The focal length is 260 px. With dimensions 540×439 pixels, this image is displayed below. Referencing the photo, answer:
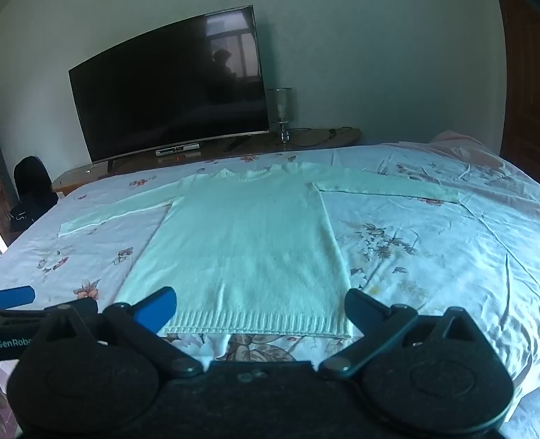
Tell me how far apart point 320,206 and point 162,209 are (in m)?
0.394

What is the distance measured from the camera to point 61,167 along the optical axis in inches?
69.01

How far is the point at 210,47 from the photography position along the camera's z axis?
106.4 cm

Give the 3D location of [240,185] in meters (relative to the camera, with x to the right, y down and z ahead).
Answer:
(-0.079, -0.091, 0.690)

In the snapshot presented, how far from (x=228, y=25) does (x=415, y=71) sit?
1.131m

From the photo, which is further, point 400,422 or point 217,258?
point 217,258

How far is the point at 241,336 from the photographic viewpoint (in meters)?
0.298

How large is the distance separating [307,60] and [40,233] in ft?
5.064

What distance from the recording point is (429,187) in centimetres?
58.1

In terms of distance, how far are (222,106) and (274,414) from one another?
4.521 feet

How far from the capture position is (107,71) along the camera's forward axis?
43.36 inches

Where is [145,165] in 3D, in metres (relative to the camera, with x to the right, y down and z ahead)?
(-0.747, -0.331, 1.398)

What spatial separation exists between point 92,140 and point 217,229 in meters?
1.446

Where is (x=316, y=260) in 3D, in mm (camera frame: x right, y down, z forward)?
(75, 65, 407)

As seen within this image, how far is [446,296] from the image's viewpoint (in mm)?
300

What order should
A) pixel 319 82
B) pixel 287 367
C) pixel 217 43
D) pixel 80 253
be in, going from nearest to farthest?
1. pixel 287 367
2. pixel 80 253
3. pixel 217 43
4. pixel 319 82

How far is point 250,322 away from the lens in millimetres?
314

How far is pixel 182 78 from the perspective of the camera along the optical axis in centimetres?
115.7

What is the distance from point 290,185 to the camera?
25.83 inches

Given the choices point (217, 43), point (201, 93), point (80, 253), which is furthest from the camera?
point (201, 93)

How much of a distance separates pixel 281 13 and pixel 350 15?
410 mm

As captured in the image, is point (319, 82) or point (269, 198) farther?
point (319, 82)

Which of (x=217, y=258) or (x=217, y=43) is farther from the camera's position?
(x=217, y=43)
